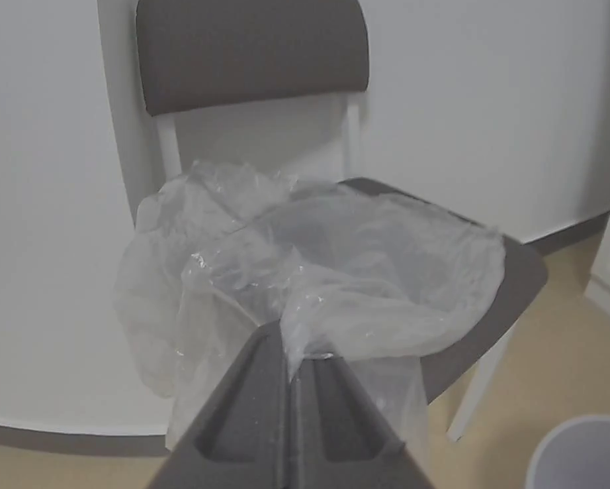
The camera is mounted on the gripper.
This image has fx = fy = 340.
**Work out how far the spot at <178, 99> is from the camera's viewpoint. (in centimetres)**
Its depth is about 40.4 centimetres.

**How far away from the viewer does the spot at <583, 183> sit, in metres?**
That's 0.975 metres.

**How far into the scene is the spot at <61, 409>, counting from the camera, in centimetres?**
The spot at <61, 409> sits about 49.7 centimetres away.

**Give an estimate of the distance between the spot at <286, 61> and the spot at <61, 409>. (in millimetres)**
Roughly 683 millimetres in a straight line.

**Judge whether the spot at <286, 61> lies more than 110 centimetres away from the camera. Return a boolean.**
false

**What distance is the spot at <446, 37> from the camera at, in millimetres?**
Close to 600 millimetres.

